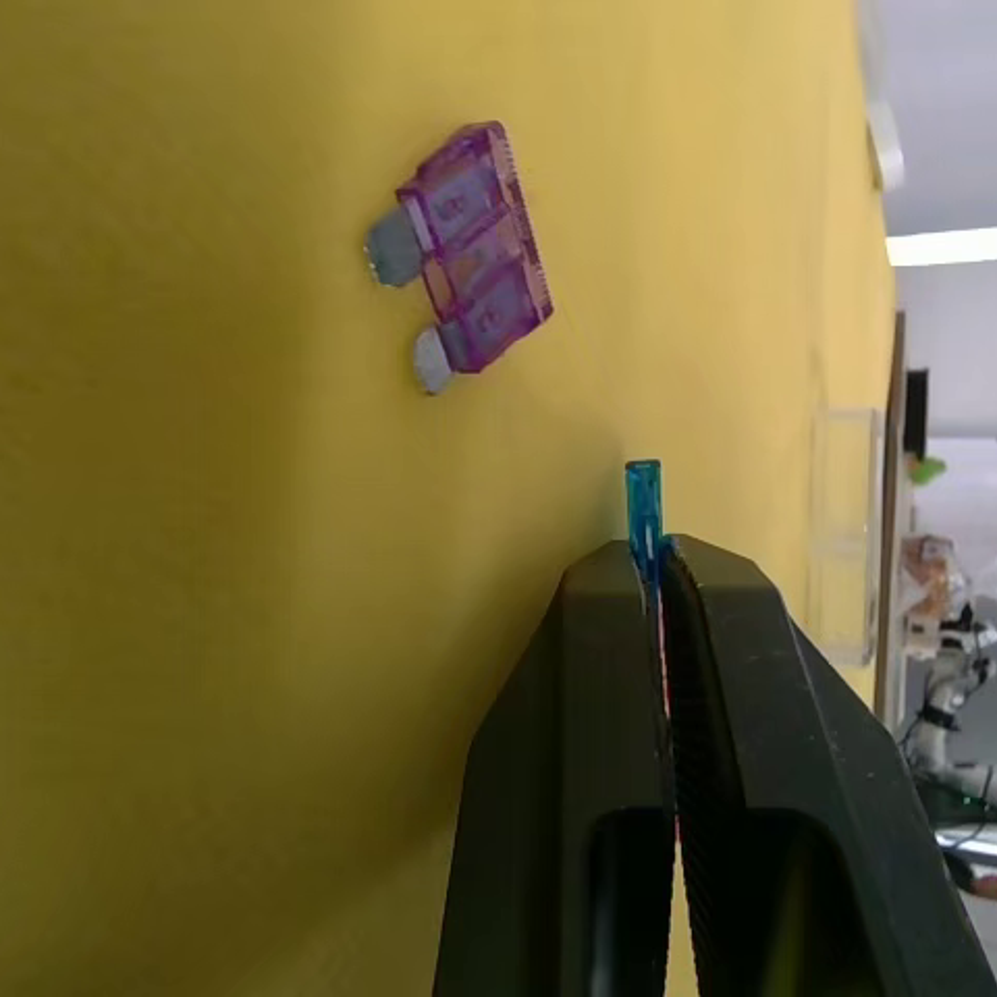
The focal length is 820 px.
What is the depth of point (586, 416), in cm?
10.7
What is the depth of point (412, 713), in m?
0.076
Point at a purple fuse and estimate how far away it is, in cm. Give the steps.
Location: (466, 252)
Opposite edges: (421, 162), (504, 353)
Size in pixels = sqrt((504 - 421)^2 + (353 - 162)^2) = 208 px
Actual size: about 1.9 cm
Depth = focal length * actual size / size in pixels = 820 * 1.9 / 208 = 7.5 cm
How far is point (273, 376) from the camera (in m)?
0.060
